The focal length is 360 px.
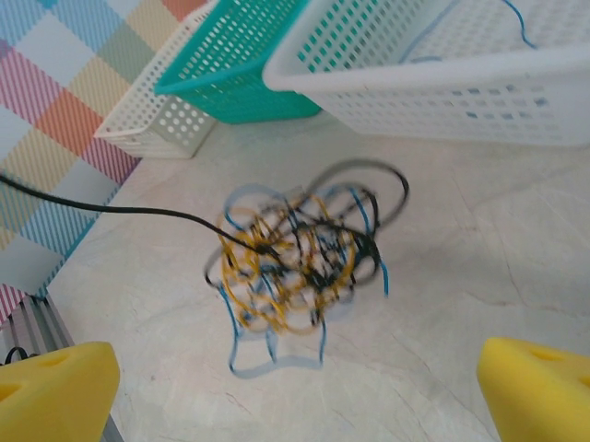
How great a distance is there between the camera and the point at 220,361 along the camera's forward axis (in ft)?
1.008

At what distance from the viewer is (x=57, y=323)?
525 mm

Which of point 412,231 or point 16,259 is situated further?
point 16,259

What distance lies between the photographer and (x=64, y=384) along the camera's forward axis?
0.074 meters

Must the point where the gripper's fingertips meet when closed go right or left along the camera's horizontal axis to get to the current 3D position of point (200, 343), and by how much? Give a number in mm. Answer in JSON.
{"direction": "left", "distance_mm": 84}

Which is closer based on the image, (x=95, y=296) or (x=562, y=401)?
(x=562, y=401)

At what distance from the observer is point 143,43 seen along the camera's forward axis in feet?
2.357

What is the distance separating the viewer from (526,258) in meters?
0.212

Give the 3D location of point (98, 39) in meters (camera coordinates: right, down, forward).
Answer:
(-0.357, -0.340, 0.665)

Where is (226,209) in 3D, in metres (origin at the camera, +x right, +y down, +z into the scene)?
(-0.076, -0.015, 0.426)

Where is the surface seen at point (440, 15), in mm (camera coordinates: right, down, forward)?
(156, -216, 374)

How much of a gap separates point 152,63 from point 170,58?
4.0cm

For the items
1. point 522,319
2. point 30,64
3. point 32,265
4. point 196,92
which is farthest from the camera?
point 32,265

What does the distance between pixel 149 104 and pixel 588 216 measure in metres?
0.730

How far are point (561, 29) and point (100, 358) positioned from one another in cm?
36.4

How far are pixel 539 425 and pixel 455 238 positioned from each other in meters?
0.186

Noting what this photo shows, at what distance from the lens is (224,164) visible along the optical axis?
0.488 m

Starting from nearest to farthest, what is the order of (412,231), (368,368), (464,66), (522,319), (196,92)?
(464,66), (522,319), (368,368), (412,231), (196,92)

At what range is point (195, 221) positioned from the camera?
448 mm

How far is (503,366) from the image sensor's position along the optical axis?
3.27 inches

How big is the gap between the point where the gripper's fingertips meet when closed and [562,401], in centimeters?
5.5

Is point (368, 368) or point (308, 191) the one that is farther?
point (308, 191)

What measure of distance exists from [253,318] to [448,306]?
6.28 inches

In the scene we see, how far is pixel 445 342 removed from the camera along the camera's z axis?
21.4 centimetres

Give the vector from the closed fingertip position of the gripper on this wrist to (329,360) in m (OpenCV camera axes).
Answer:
(0.025, 0.061, 0.158)

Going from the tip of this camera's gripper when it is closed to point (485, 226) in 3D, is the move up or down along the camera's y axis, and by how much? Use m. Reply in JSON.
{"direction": "up", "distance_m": 0.033}

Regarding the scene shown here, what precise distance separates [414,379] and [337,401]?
0.052 m
